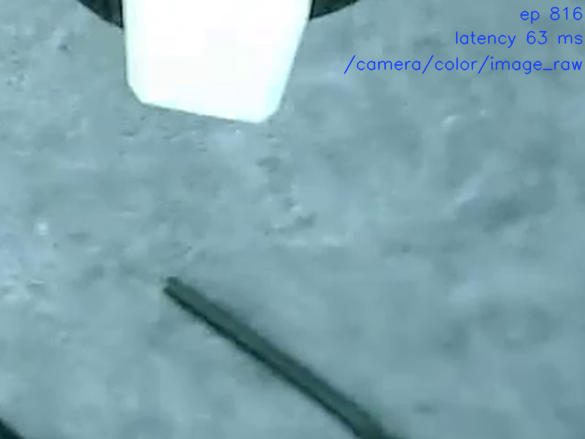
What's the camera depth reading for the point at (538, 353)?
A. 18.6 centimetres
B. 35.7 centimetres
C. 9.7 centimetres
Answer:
A.
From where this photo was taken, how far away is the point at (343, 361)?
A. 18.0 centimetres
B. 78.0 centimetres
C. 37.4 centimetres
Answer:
A.
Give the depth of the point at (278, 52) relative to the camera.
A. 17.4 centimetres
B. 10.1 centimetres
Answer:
B.
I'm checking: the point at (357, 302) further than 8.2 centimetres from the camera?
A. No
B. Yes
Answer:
B.
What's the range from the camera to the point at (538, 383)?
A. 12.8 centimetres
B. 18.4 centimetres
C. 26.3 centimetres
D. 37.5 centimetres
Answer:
B.
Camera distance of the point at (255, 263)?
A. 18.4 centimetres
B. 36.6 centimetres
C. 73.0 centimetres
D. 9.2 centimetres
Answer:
A.
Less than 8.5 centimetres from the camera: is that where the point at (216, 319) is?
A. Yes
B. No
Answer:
B.
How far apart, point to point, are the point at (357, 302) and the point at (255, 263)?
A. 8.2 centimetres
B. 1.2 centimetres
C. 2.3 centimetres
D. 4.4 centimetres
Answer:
C.
